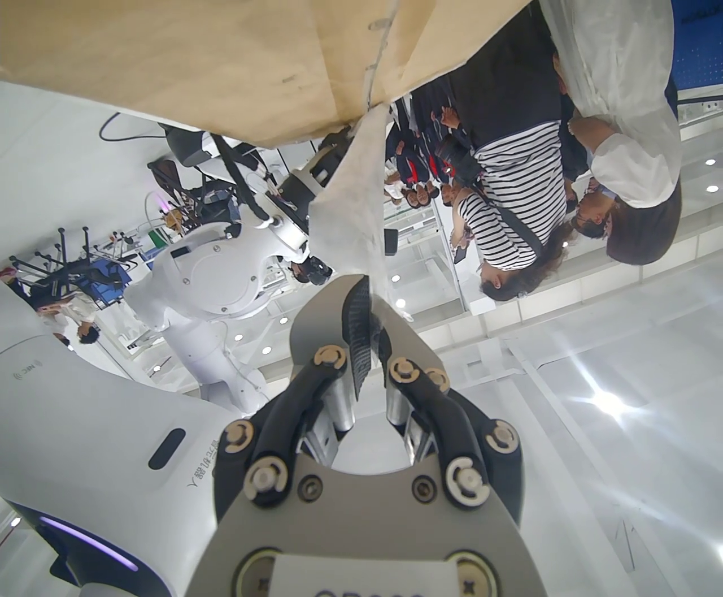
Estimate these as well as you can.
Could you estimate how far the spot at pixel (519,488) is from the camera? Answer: 0.062 meters
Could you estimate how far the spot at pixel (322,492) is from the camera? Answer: 0.060 meters
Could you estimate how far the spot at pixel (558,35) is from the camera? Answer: 0.699 meters
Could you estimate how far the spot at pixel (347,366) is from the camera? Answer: 0.095 meters
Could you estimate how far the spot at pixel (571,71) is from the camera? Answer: 0.745 meters
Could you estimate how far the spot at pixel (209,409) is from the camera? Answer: 0.487 meters
